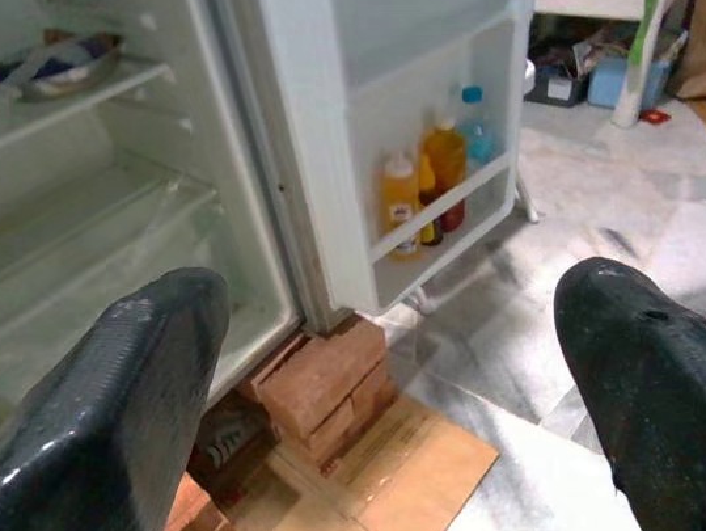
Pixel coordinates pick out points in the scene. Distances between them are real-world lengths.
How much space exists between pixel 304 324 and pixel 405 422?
11.04 inches

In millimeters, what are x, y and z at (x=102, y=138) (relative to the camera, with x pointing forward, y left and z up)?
(853, 398, 202)

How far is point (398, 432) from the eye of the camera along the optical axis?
38.25 inches

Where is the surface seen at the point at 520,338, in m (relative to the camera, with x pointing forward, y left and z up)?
(1.090, -0.343, -0.151)

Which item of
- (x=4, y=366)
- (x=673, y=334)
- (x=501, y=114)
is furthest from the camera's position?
(x=501, y=114)

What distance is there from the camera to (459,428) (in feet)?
3.159

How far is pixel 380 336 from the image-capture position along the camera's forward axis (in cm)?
89.7

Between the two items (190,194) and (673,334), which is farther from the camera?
(190,194)

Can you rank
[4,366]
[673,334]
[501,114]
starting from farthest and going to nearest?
[501,114]
[4,366]
[673,334]

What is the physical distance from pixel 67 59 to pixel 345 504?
758mm

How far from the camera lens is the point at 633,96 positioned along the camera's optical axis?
5.192 feet

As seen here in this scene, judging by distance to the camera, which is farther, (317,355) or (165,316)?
(317,355)

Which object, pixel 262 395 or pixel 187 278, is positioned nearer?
pixel 187 278

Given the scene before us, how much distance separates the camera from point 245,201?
71.6 cm

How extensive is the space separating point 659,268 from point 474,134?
0.635 meters

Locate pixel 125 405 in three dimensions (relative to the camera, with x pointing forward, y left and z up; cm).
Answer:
(6.1, 2.6, -1.6)

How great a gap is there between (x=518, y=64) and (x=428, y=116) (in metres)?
0.148

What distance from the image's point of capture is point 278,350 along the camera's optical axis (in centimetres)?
87.2

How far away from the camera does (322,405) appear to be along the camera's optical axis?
833 mm

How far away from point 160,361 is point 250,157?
609mm

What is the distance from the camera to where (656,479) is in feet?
0.234

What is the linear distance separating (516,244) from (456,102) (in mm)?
554

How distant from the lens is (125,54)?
2.120 feet
